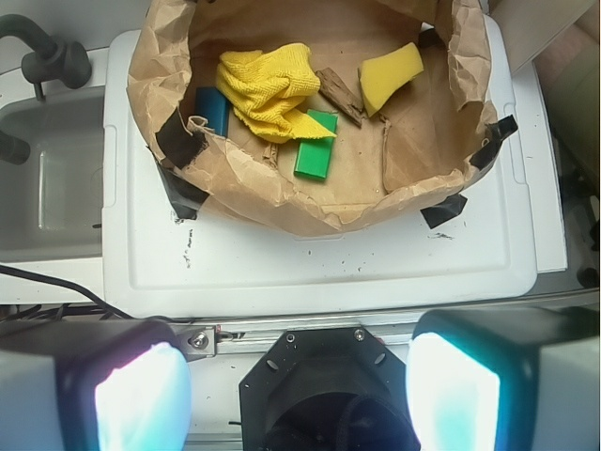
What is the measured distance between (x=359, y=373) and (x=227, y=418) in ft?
0.503

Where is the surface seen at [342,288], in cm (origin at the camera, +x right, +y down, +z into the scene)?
(5.2, 5.4, 28.6)

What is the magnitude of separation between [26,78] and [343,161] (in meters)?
0.343

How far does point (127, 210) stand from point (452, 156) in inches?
12.27

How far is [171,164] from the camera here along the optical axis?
0.188 metres

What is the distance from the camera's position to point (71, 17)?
278 mm

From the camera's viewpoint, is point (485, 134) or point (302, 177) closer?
point (485, 134)

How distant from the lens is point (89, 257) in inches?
12.13

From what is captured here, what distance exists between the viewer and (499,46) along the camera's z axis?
296 millimetres

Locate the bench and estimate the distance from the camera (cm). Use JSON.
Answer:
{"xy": [329, 268], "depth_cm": 28.8}

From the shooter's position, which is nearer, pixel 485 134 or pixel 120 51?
pixel 485 134

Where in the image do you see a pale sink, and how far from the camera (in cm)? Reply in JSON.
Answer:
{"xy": [47, 179], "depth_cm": 35.3}

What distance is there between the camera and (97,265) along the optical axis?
306 mm

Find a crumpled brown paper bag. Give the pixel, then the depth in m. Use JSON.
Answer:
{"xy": [283, 201], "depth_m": 0.167}

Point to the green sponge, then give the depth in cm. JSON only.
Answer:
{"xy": [316, 155], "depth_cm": 28.1}

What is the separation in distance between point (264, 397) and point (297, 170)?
0.202 metres

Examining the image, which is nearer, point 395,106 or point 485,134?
point 485,134

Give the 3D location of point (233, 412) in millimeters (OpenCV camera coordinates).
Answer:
(-52, 183, 304)

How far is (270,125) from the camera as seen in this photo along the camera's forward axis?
0.920 ft

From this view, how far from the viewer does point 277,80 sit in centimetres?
25.7

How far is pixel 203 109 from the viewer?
287 mm
